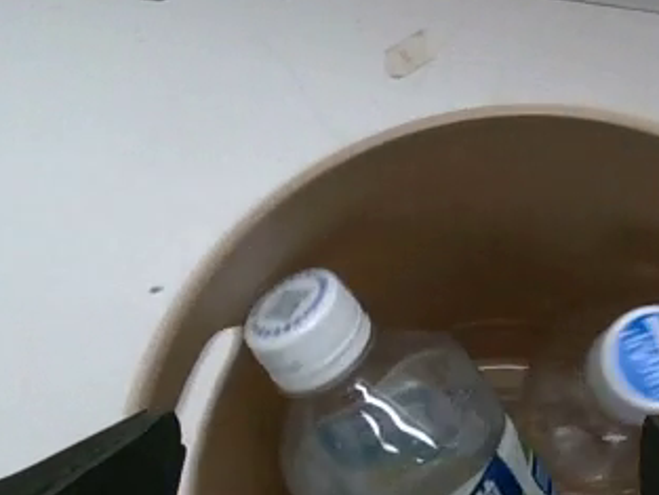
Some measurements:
Q: Depth comparison between the blue-capped bottle at (x=653, y=357) and the surface at (x=558, y=81): which is farther?
A: The surface at (x=558, y=81)
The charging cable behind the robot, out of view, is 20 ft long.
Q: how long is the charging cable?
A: 20 ft
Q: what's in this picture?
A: Two clear plastic bottles with caps on are sitting in a round tan container, with a white surface around it and dark gripper fingers at the bottom corners.
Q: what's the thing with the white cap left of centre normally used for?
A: holding a drink
Q: I'd like to know which is nearer the camera: the surface at (x=626, y=338) or the surface at (x=142, y=487).
A: The surface at (x=142, y=487)
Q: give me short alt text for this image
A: Capped plastic bottles in a round tan container.
Q: Please compute the straight-line distance between the blue-capped bottle at (x=653, y=357) and the surface at (x=611, y=55).
A: 31.5cm
Q: The surface at (x=144, y=129) — depth?
A: 51.0cm
